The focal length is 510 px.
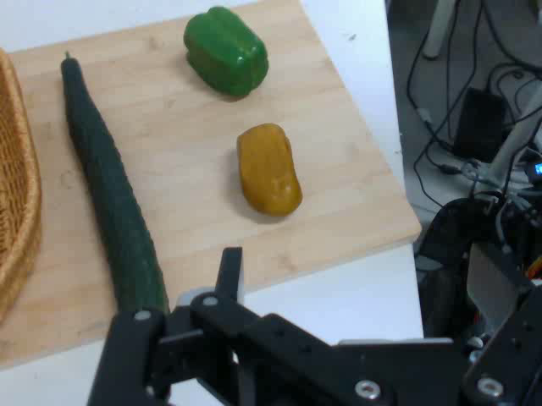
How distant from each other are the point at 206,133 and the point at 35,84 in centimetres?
20.0

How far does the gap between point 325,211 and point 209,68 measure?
7.80 inches

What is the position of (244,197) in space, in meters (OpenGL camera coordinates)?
(-0.026, 0.005, -0.480)

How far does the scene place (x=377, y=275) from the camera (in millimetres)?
458

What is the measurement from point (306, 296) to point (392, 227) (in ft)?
0.345

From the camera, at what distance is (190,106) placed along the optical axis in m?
0.546

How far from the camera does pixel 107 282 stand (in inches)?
17.34

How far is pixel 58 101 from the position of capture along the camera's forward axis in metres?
0.548

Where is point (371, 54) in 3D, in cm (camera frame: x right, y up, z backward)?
(11.7, 17.4, -60.3)

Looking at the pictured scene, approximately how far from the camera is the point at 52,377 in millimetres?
405

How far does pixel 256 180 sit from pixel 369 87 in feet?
0.663

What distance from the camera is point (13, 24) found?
611mm

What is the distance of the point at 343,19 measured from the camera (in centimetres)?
63.4

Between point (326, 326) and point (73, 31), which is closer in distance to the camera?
point (326, 326)

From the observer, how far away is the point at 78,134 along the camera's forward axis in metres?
0.494

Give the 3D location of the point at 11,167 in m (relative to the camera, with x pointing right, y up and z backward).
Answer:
(-0.240, 0.033, -0.477)

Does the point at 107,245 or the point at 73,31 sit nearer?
the point at 107,245

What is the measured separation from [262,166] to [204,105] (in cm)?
13.0

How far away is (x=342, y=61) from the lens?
59.5 cm

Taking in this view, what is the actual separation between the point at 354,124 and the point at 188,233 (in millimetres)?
211
